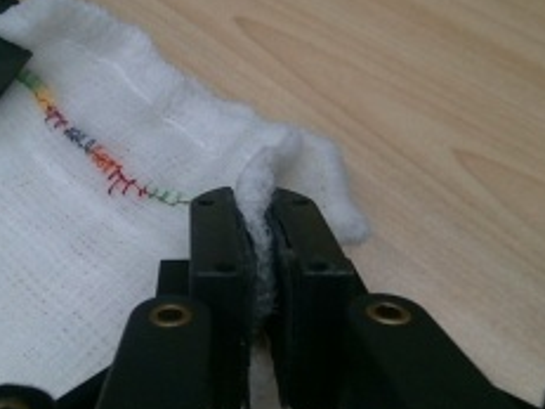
Question: Is pixel <27, 343> farther from the camera than pixel <510, 180>? Write 1 for yes and 0 for no.
Answer: 0

Question: Depth to pixel <378, 282>, please. Answer in centimetres.
Answer: 12.6

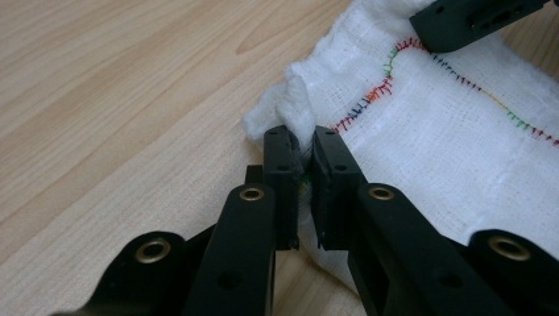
Question: Is pixel <529, 38> farther from the camera than pixel <313, 92>? Write 1 for yes and 0 for no.
Answer: 1

Question: Depth to pixel <128, 88>, please. Answer in centimetres.
Answer: 13.1

